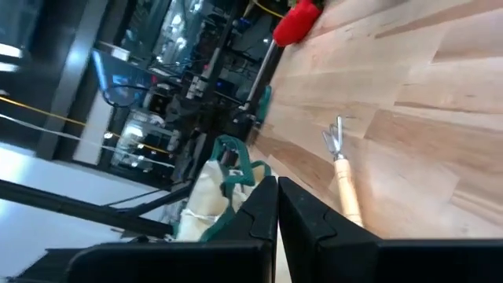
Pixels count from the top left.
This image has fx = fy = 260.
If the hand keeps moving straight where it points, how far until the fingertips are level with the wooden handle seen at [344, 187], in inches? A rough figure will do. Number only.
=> 6
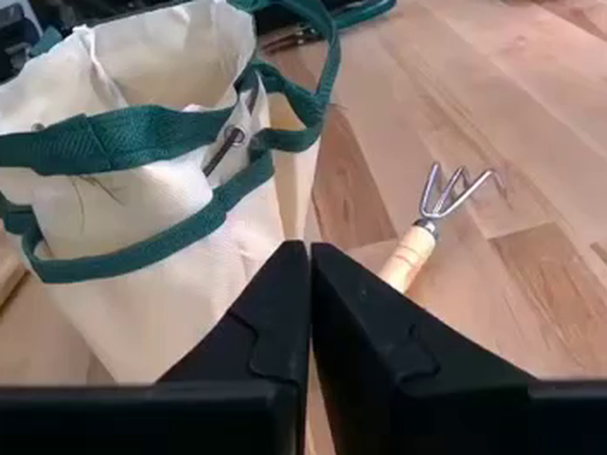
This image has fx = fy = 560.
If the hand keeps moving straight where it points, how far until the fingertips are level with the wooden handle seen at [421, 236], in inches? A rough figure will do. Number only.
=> 7
